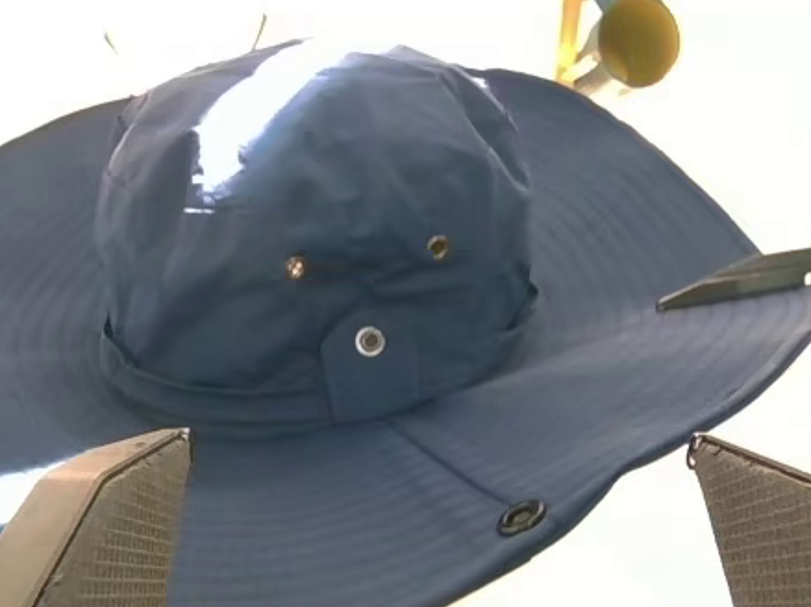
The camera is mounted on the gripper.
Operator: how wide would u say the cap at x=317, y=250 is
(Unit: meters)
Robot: 0.131 m
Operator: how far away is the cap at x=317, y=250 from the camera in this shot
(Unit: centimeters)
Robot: 20.0 cm
